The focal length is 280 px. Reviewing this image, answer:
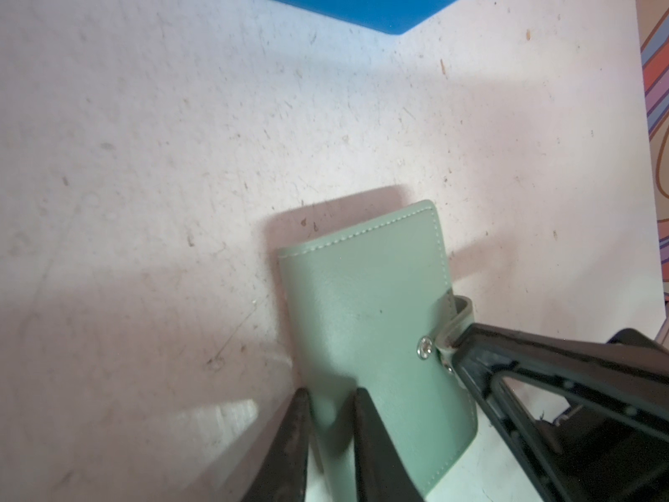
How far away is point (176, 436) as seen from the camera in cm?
7.9

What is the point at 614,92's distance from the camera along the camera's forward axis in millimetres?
301

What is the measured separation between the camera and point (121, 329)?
0.072 meters

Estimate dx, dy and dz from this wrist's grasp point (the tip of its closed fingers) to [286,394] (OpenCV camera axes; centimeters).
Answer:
(-1.4, -0.3, 0.3)

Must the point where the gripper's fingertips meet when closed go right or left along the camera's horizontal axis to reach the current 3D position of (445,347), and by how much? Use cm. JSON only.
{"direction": "right", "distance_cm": 4.5}

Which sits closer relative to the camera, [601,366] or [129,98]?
[129,98]

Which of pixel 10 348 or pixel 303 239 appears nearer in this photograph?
pixel 10 348

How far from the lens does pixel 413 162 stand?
0.425 feet

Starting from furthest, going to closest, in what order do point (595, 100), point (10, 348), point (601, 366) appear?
point (595, 100)
point (601, 366)
point (10, 348)

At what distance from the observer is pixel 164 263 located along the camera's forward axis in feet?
0.253

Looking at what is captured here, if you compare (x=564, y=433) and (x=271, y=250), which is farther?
(x=564, y=433)

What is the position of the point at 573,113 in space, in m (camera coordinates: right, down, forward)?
(0.201, -0.108, 0.238)

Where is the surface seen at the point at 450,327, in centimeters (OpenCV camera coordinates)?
(4.8, 2.9, 11.7)

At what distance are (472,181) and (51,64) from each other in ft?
0.555

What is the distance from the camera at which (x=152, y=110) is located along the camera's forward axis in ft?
0.247

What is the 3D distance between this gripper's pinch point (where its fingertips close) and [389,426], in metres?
0.025

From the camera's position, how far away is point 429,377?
0.114 metres

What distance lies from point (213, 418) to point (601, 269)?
1.117 ft

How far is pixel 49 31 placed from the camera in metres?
0.065

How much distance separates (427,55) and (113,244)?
0.150 metres

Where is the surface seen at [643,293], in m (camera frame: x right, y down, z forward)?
(0.375, 0.049, 0.345)

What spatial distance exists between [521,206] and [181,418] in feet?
0.690

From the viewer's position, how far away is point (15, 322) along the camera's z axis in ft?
0.204

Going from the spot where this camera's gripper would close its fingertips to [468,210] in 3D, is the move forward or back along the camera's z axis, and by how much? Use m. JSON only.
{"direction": "forward", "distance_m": 0.058}

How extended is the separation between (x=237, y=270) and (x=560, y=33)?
0.308 meters

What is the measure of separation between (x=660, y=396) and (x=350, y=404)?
0.093 m

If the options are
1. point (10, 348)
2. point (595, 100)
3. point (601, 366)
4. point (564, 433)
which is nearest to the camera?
point (10, 348)
